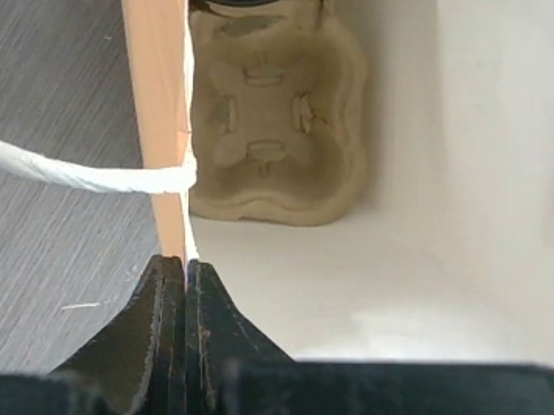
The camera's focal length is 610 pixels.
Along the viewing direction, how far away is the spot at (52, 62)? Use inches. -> The spot at (52, 62) is at a depth of 13.4 in.
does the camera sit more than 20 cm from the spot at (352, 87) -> yes
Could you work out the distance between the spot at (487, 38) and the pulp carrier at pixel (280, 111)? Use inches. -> From the spot at (487, 38) to the pulp carrier at pixel (280, 111) it is 6.0 in.
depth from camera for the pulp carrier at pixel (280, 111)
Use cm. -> In camera coordinates, the pulp carrier at pixel (280, 111) has a depth of 34.4 cm.
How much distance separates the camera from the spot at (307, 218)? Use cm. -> Relative to the camera, the spot at (307, 218) sits at a depth of 31.8 cm.
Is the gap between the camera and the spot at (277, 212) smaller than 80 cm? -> yes
